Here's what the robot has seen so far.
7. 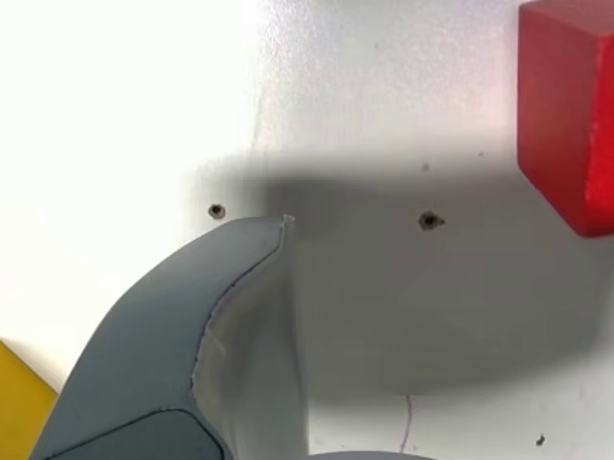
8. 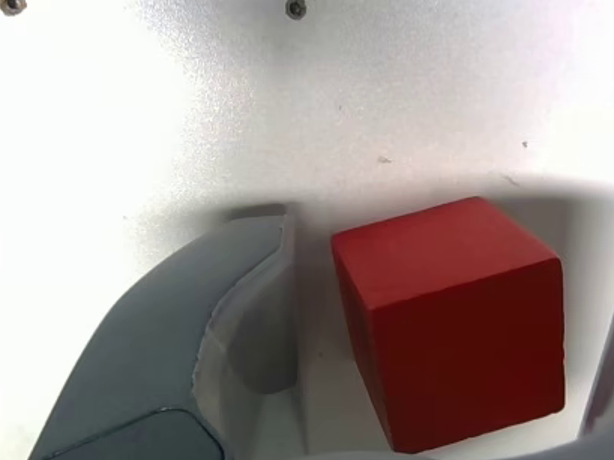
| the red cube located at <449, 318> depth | 11.8 cm |
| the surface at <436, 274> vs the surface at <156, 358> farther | the surface at <436, 274> |
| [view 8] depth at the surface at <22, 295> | 14.2 cm |
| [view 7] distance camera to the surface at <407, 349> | 18.1 cm |
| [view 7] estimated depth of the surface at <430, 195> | 15.7 cm |
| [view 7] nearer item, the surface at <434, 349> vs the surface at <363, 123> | the surface at <363, 123> |
